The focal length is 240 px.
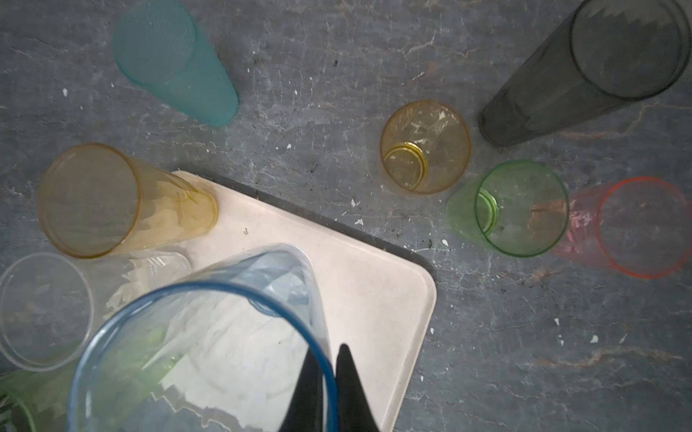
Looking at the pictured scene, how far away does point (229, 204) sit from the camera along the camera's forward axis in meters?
0.321

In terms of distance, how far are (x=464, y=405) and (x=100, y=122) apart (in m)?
0.600

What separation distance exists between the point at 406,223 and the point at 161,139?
0.349m

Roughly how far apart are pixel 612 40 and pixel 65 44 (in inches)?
24.58

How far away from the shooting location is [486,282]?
0.305 meters

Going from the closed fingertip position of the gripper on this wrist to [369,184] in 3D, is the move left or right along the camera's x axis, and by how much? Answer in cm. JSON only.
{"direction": "right", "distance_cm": 4.7}

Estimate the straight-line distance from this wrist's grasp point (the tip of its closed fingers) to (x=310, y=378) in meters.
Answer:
0.021

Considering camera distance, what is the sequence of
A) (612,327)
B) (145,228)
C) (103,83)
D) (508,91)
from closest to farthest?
(145,228) → (508,91) → (612,327) → (103,83)

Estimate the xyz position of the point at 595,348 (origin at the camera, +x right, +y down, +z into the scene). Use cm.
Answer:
(32.1, 15.0, 29.5)

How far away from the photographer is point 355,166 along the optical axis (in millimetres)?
318

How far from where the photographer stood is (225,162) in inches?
12.90

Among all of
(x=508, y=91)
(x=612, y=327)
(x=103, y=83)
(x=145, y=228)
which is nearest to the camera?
(x=145, y=228)

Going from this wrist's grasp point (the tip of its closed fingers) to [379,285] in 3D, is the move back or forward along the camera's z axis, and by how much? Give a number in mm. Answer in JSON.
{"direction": "forward", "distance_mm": 212}

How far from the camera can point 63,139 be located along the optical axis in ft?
1.123

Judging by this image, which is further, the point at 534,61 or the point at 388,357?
the point at 388,357

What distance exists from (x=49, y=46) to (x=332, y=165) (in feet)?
1.452

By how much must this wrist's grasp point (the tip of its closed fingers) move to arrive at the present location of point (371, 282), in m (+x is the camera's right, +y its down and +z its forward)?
(0.047, 0.027, 0.213)

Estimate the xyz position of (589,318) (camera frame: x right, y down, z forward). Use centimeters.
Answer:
(31.6, 11.6, 29.7)

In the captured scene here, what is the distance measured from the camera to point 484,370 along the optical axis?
300 millimetres

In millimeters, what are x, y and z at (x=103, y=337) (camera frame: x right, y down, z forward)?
(-77, 38, 81)

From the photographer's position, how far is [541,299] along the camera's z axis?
0.301 meters

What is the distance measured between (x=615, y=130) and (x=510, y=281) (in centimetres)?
22.2

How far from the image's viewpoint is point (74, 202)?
7.91 inches

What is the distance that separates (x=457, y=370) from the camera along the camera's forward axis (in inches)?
11.89

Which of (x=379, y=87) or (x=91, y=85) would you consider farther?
(x=91, y=85)

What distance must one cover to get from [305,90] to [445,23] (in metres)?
0.202
